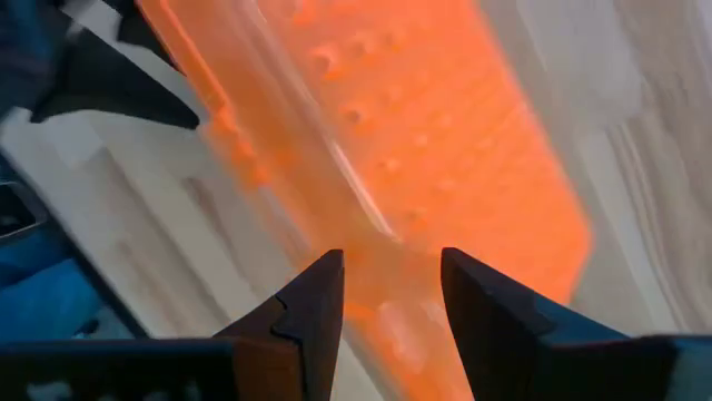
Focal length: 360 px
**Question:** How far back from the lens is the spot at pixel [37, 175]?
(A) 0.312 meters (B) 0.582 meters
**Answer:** A

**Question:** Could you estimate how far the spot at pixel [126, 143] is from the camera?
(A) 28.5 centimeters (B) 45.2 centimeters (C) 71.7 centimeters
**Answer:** A

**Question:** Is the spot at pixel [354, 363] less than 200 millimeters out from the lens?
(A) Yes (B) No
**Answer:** B

